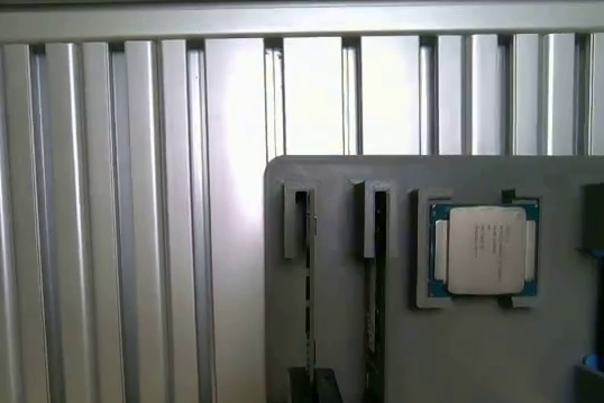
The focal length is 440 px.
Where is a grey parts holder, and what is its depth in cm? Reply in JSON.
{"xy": [482, 364], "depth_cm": 22.4}
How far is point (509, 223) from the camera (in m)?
0.208
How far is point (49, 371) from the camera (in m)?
0.232
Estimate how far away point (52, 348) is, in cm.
23.2
